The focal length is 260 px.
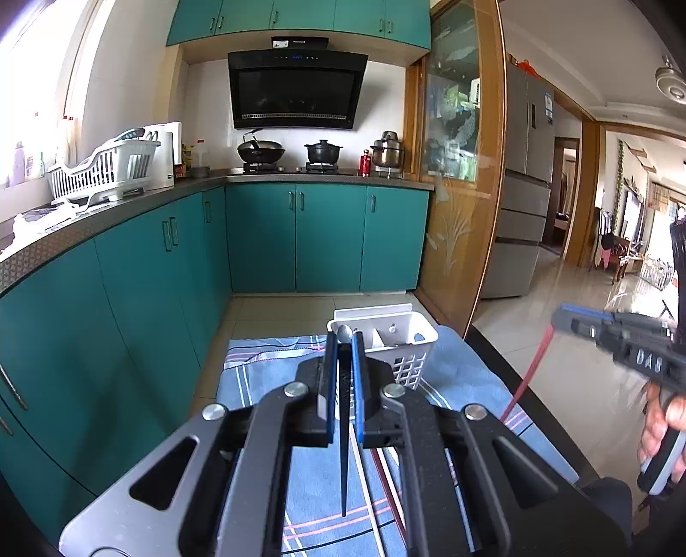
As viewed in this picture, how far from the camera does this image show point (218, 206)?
4.158ft

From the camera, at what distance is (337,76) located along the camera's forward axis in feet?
4.579

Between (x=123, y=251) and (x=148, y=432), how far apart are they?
0.478 meters

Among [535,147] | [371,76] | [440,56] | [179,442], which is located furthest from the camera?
[371,76]

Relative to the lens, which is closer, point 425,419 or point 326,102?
point 425,419

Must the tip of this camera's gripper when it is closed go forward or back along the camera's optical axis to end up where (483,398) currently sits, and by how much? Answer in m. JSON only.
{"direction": "forward", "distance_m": 0.274}

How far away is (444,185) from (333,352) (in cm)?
160.0

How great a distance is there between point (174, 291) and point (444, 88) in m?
1.839

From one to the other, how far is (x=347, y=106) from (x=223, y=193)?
3.477 feet

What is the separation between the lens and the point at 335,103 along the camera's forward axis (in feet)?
5.207

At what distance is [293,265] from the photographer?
1.622 meters

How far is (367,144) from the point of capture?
1880 millimetres

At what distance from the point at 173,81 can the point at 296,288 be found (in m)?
1.669

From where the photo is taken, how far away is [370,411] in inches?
2.85

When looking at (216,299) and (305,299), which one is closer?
(216,299)

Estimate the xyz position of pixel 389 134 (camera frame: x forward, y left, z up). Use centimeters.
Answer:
(175.4, -33.8, 102.4)

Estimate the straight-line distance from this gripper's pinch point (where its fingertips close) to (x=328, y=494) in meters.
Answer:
0.280

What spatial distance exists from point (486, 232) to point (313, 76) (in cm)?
142.4

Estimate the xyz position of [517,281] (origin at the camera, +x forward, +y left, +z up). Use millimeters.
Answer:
(1778, -1386, -74)

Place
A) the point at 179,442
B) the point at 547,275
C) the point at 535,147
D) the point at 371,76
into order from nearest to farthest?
the point at 179,442, the point at 535,147, the point at 371,76, the point at 547,275

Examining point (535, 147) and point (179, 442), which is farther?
point (535, 147)

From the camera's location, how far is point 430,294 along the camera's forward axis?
5.503ft

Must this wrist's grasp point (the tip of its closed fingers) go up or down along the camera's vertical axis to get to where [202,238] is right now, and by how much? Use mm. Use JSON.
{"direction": "up", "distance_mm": 185}

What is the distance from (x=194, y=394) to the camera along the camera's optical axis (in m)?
0.864

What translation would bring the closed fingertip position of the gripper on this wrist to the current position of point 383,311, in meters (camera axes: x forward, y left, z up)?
(0.256, -0.060, -0.024)

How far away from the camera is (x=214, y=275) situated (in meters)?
1.234

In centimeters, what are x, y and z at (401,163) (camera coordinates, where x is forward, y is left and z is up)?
(185.5, -44.0, 82.5)
